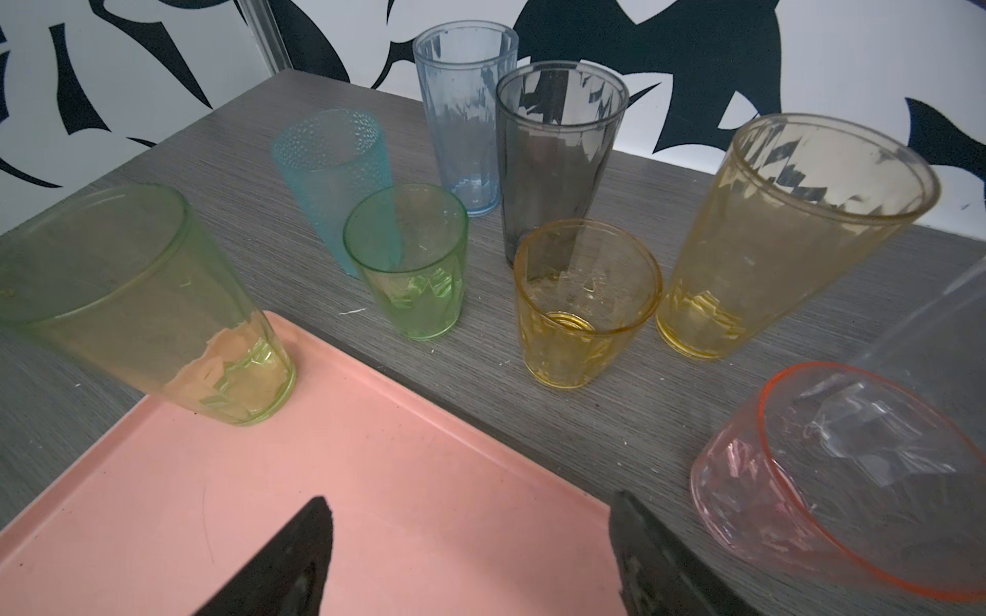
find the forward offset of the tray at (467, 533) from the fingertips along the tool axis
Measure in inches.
2.6 in
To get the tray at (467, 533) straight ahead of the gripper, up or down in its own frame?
down
